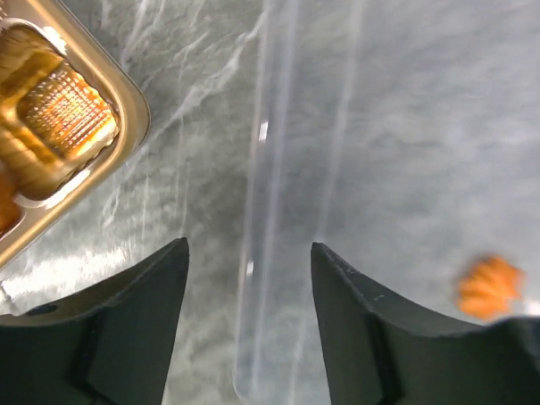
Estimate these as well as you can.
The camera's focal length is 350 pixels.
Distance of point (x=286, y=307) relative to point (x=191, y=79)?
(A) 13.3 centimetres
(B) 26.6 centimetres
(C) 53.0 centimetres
(A)
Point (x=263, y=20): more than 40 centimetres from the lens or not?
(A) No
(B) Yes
(A)
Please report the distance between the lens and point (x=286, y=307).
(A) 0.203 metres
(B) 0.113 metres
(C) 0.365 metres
(A)
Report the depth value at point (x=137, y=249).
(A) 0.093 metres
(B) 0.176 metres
(B)
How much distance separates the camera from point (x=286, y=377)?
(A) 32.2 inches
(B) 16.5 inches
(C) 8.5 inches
(C)
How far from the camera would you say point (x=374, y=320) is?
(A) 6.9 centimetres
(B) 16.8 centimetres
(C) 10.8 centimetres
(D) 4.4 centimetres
(A)
